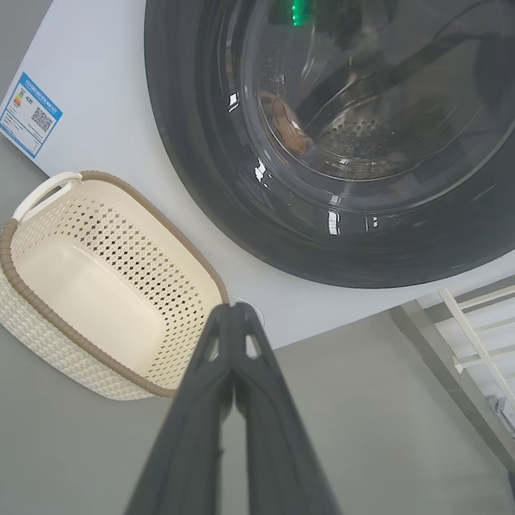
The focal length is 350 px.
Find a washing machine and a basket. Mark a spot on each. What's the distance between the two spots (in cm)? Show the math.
Washing machine: at (387, 147), depth ≈ 40.3 cm
Basket: at (107, 290), depth ≈ 53.6 cm
Difference in the image plane ≈ 41.7 cm
Depth difference = 53.6 - 40.3 = 13.3 cm
Straight-line distance = sqrt(difference in the image plane^2 + depth difference^2) = sqrt(41.7^2 + 13.3^2) = 43.8 cm
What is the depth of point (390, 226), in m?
0.417
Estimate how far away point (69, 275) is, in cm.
50.2
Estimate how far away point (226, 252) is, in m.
0.523
